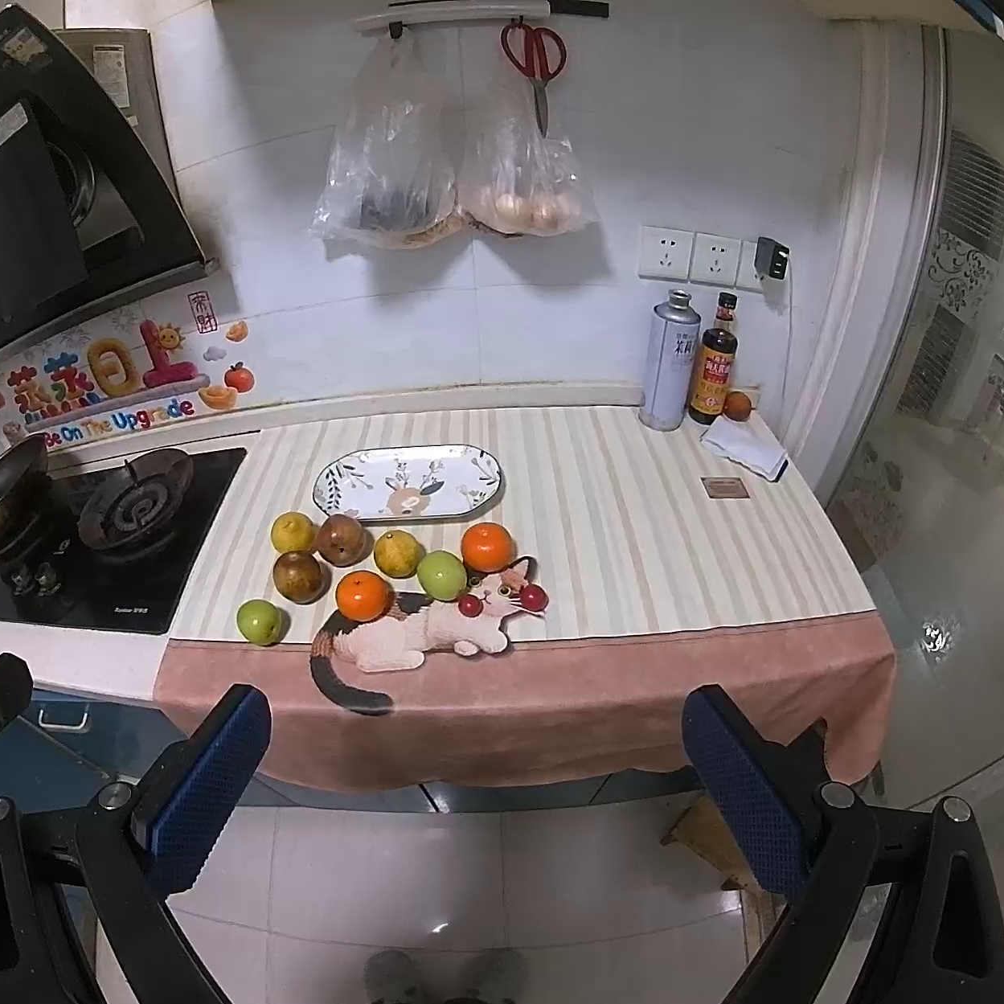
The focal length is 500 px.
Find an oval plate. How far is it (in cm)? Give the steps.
Pixel: (396, 484)
Edge pixels: (313, 489), (502, 479)
Size in pixels = sqrt((502 - 313)**2 + (489 - 479)**2) = 189 px
Actual size ~ 28.5 cm
Distance = focal length * actual size / size in pixels = 500 * 28.5 / 189 = 75.4 cm
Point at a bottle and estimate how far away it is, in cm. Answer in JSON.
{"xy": [718, 350], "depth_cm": 71.7}
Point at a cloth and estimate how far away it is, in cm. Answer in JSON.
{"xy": [749, 444], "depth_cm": 76.4}
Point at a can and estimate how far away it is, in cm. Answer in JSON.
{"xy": [673, 332], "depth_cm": 68.2}
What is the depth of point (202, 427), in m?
0.883
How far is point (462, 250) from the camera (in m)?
0.670
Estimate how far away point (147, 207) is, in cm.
46.1
